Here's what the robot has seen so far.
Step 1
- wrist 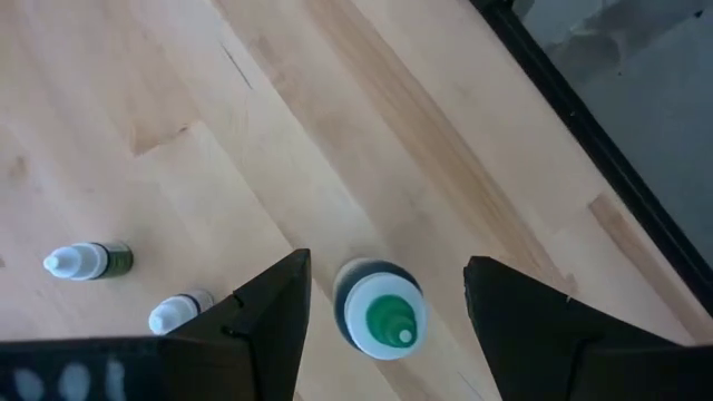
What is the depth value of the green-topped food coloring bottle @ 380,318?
roughly 4.4 in
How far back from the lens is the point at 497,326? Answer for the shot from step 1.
roughly 3.4 in
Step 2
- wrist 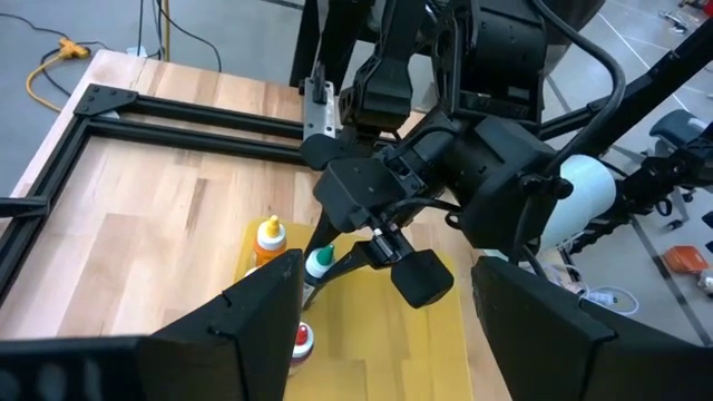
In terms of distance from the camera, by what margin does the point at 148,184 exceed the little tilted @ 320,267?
roughly 4.2 in
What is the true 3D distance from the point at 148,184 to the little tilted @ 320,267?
roughly 10.6 in
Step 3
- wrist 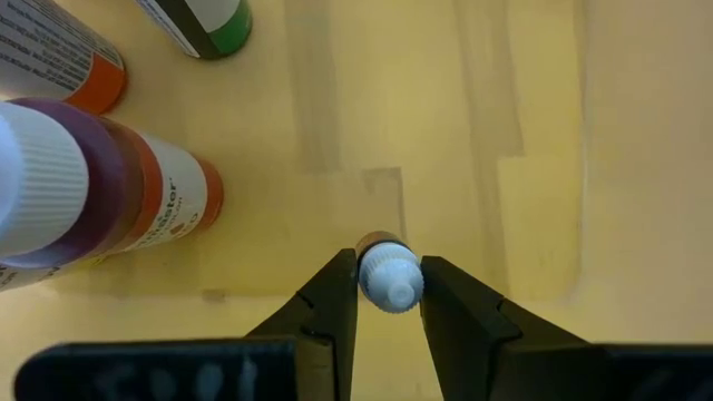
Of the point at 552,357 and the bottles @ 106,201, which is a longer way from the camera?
the bottles @ 106,201
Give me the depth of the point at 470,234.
roughly 6.3 in
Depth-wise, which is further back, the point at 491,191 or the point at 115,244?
the point at 491,191
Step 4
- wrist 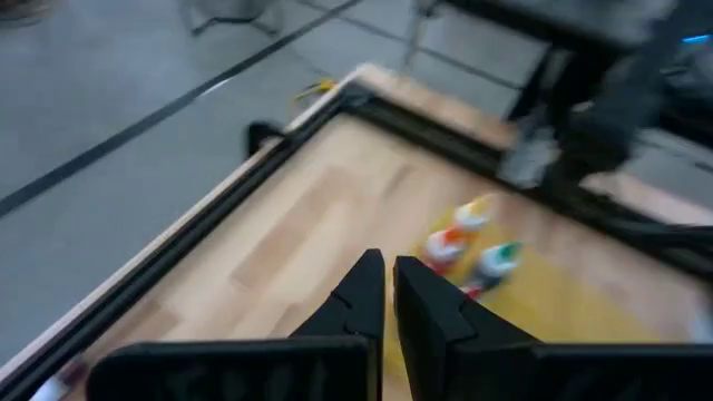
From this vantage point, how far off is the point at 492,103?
roughly 92.1 in
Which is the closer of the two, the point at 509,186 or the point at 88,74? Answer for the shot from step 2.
the point at 509,186
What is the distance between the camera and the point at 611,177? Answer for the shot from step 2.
roughly 19.0 in
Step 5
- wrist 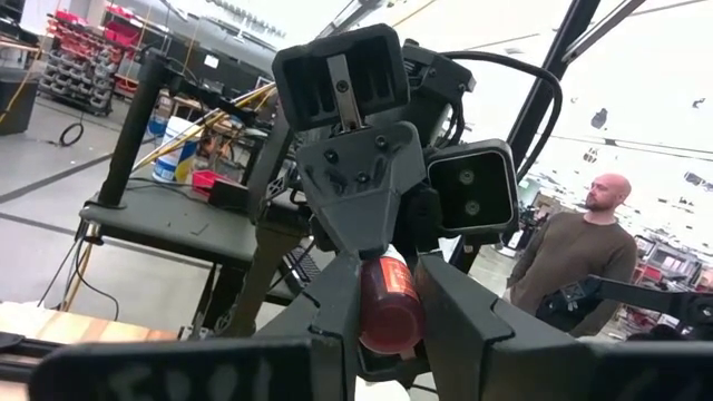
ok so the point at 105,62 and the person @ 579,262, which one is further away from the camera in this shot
the point at 105,62
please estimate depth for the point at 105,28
roughly 183.1 in
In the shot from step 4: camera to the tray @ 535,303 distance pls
roughly 17.0 in
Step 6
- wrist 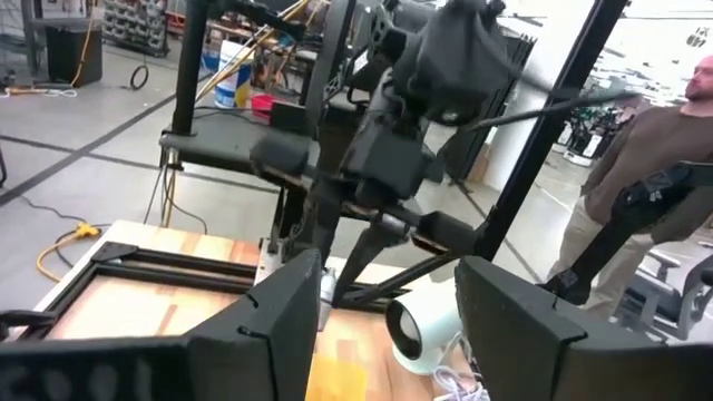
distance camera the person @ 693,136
roughly 59.3 in
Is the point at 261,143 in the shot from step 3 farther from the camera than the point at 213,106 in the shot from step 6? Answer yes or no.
no
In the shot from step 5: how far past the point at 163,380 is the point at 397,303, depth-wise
roughly 2.2 in
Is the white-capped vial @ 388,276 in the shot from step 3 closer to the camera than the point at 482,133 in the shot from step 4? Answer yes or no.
yes
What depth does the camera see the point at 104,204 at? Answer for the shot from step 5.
roughly 35.1 in
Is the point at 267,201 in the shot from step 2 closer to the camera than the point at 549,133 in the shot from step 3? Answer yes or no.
no
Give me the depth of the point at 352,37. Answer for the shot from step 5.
roughly 6.6 in
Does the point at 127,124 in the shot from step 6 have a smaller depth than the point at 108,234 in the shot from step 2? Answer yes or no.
no
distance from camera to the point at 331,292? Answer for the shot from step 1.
roughly 8.2 in
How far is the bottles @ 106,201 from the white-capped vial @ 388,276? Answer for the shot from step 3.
roughly 2.5 in
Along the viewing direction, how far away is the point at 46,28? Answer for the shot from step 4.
roughly 81.8 in
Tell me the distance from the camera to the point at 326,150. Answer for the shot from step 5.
roughly 6.5 in
